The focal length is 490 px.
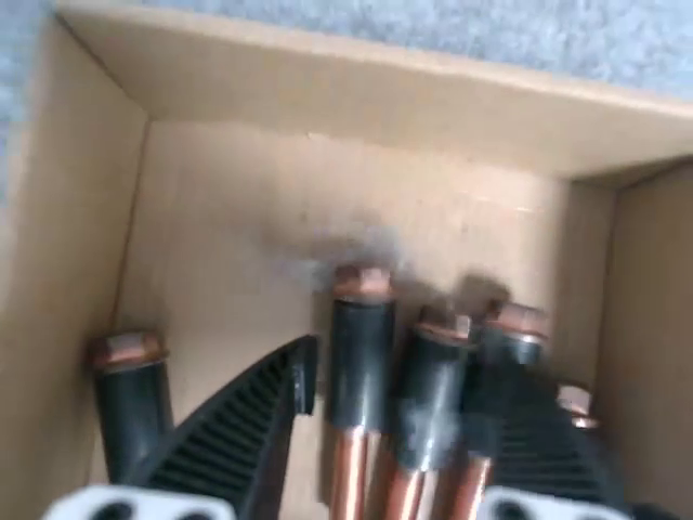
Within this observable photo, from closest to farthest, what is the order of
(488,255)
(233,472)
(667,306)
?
(233,472) < (667,306) < (488,255)

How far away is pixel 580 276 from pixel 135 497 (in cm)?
13.5

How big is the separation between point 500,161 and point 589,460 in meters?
0.093

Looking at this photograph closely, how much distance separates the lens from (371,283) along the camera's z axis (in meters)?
0.134

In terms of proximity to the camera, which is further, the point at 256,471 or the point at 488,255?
the point at 488,255

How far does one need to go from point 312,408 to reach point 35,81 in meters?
0.094

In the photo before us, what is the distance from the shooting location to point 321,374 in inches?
5.81

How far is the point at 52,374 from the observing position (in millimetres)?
117

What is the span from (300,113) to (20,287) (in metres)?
0.079

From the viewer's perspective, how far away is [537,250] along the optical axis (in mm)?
154

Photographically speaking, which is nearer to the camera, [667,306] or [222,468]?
[222,468]

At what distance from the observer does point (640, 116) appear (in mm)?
110

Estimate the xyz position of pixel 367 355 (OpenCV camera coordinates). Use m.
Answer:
(0.002, 0.026, 0.133)

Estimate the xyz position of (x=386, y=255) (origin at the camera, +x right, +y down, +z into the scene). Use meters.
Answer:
(0.008, -0.002, 0.151)

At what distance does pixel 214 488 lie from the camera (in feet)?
0.260

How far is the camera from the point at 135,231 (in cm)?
14.8

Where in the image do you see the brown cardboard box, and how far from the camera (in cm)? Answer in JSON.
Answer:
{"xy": [357, 98], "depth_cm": 12.2}

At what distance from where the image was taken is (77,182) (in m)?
0.118
